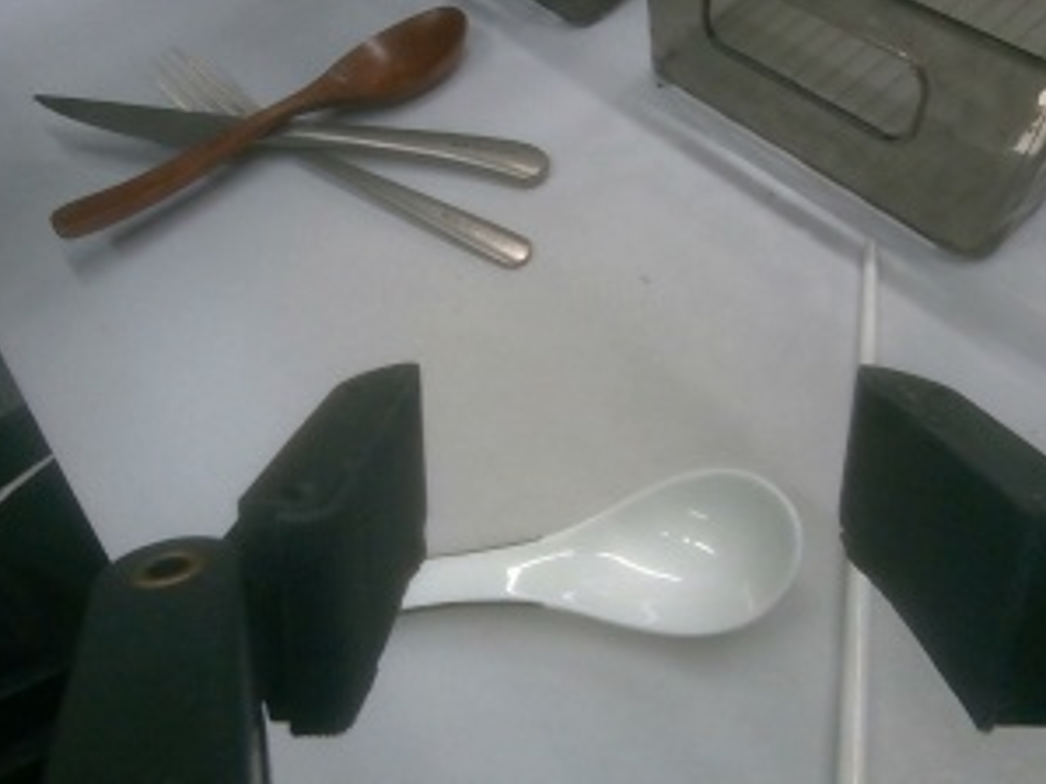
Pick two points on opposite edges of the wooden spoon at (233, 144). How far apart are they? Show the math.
True span: about 17.8 cm
Edge pixels: (58, 233), (464, 29)
Apparent span = sqrt((464 - 58)^2 + (233 - 29)^2) = 454 px
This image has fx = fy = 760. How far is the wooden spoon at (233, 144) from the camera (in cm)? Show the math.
Distance = focal length * true span / apparent span = 760 * 17.8 / 454 = 29.8 cm
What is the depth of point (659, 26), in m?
0.28
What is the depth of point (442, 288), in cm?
27.0
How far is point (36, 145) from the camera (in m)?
0.34
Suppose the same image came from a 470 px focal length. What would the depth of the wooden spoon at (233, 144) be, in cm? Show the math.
Distance = focal length * true span / apparent span = 470 * 17.8 / 454 = 18.4 cm
